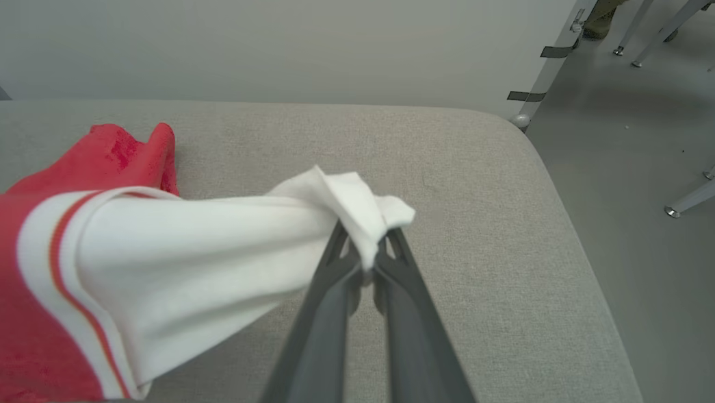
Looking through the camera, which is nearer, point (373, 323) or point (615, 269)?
point (373, 323)

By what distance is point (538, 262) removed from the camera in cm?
34.5

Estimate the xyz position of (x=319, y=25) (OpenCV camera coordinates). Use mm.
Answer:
(-63, -290, 538)

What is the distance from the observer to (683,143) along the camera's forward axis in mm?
986

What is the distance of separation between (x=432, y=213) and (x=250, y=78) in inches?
18.49

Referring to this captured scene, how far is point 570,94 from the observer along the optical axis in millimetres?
1124

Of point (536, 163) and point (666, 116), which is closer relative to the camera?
point (536, 163)

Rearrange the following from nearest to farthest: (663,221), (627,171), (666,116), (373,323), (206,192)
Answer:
(373,323), (206,192), (663,221), (627,171), (666,116)

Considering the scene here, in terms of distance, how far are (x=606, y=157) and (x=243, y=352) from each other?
1.081 metres

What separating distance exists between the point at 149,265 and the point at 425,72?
0.581m

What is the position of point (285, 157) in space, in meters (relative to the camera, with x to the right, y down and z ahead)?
(-0.085, -0.052, 0.398)

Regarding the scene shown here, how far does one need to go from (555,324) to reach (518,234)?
9.3cm

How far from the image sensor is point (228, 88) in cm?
65.9

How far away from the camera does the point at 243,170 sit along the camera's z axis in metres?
0.382

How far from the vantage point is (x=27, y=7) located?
0.544m

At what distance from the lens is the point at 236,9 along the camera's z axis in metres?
0.524

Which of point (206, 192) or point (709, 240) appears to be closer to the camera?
point (206, 192)

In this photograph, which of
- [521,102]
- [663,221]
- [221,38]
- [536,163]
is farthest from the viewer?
[663,221]

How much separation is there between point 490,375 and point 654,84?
1.438m

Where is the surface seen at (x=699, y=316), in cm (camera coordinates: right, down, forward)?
(71.6, 24.2, 68.4)

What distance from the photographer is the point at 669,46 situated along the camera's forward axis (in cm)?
132.7

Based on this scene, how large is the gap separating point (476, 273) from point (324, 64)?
0.451 m

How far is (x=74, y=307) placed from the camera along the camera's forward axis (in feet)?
0.342
